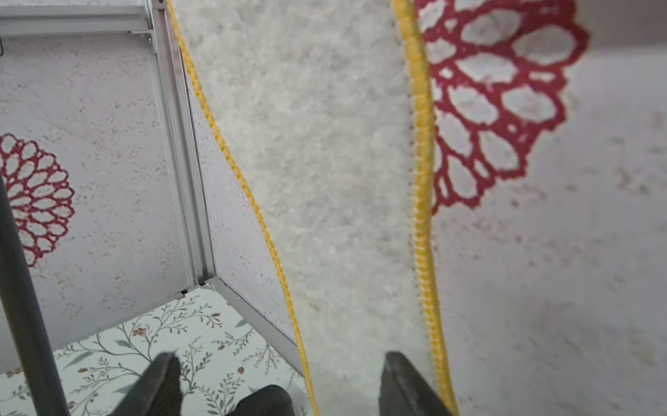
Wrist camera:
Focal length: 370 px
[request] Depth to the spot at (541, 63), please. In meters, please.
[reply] 0.194 m.
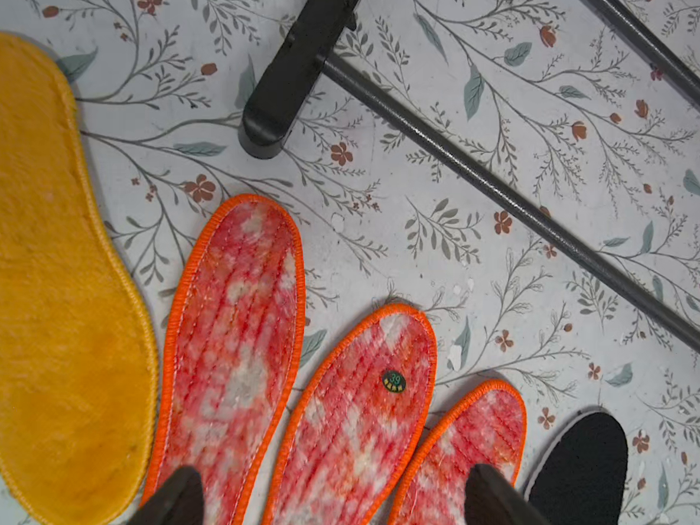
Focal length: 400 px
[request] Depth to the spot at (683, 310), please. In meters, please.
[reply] 0.326 m.
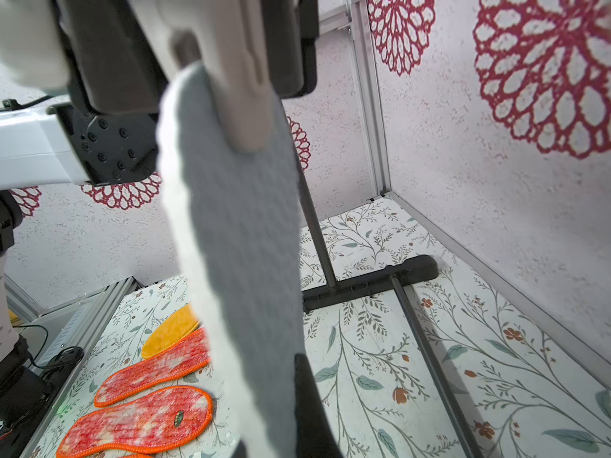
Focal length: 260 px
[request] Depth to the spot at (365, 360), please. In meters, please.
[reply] 0.340 m.
